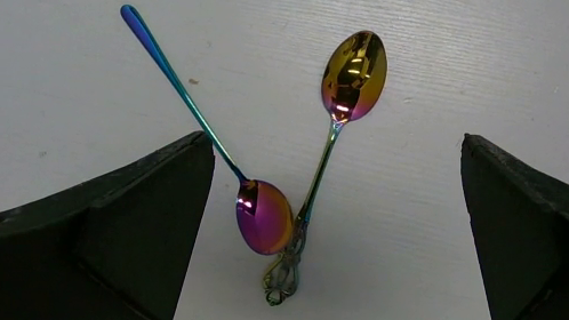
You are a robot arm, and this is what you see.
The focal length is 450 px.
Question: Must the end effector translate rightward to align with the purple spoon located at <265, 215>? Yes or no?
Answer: no

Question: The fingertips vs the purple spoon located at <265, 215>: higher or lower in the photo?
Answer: The fingertips are higher in the photo.

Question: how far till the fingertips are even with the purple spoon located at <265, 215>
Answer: About 46 mm, forward only.

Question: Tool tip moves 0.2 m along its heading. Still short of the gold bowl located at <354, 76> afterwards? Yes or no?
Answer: no

